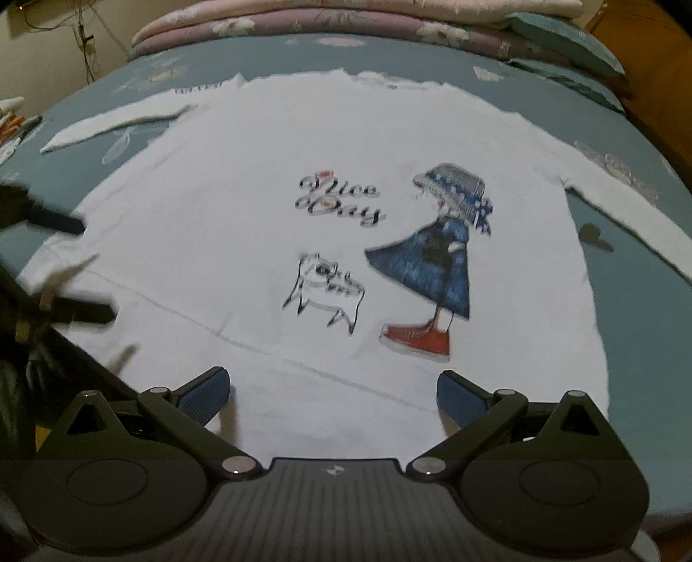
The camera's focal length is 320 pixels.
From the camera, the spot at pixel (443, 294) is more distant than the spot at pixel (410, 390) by 3.3 cm.
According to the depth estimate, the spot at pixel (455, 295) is 18.5 cm from the camera.
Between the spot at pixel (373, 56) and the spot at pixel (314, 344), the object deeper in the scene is the spot at pixel (373, 56).
